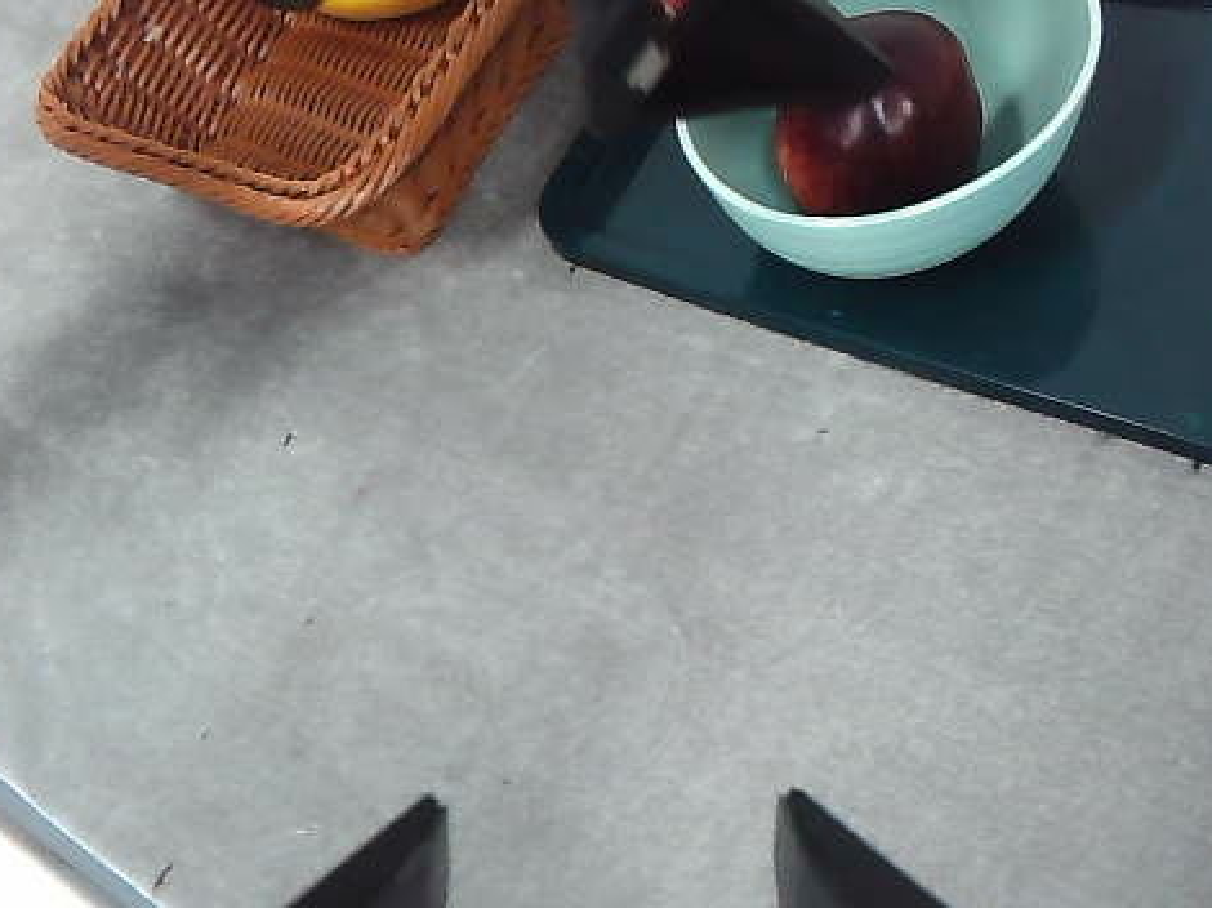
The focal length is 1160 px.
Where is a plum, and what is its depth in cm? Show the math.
Pixel: (896, 107)
Edges: (774, 148), (972, 82)
Size in pixels = √((972 − 774)² + (148 − 82)²) = 209 px
Real size ≈ 5.8 cm
Depth = focal length × real size / size in pixels = 1160 × 5.8 / 209 = 32.2 cm
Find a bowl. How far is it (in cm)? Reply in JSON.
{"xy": [999, 70], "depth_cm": 36.1}
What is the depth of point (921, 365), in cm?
35.3
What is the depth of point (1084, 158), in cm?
36.5
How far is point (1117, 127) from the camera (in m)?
0.365
